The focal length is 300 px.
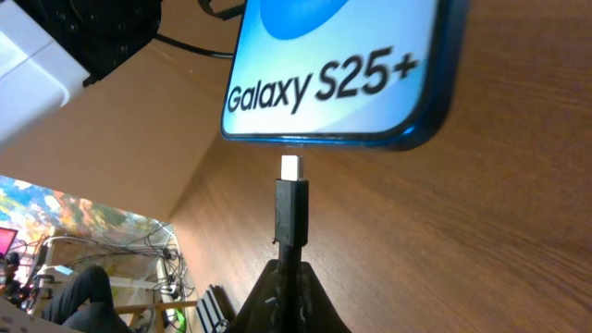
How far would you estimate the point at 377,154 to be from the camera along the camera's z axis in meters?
0.441

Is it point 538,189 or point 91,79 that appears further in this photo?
point 538,189

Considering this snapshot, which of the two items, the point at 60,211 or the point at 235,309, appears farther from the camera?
the point at 60,211

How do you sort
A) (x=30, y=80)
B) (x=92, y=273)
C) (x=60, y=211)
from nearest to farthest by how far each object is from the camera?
(x=30, y=80), (x=92, y=273), (x=60, y=211)

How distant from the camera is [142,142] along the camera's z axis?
2.472ft

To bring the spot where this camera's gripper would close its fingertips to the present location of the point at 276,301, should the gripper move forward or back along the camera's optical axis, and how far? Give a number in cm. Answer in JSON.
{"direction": "back", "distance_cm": 2.7}

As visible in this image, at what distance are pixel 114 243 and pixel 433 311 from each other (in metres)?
2.430

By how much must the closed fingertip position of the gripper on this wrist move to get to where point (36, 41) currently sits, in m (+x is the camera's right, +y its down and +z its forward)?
(-0.139, -0.102, 0.067)

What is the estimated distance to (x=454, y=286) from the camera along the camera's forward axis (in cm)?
31.0

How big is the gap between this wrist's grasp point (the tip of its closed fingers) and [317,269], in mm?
363

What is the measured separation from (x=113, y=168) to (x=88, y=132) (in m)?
0.107

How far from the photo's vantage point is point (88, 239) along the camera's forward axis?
2.104m

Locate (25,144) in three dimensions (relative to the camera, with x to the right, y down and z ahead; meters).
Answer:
(-0.591, -0.046, 0.656)

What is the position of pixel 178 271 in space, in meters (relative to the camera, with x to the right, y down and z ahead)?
(-0.848, 0.786, 2.218)

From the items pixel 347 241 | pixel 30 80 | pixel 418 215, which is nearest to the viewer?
pixel 30 80

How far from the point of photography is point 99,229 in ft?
6.929

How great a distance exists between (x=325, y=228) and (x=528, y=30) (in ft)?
1.186

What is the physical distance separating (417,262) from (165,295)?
2328 millimetres

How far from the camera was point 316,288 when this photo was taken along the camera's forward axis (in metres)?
0.073

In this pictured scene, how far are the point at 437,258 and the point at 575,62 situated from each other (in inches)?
9.90

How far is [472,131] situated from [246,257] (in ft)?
1.369

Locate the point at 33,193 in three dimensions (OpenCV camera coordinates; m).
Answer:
(-1.625, 0.177, 1.861)

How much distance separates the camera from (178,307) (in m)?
1.874

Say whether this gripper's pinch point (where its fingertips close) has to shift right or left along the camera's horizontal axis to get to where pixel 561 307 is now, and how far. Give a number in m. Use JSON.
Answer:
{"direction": "right", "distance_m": 0.226}

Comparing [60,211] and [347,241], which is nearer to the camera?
[347,241]

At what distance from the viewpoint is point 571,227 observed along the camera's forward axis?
0.265 m

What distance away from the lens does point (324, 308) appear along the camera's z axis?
64 millimetres
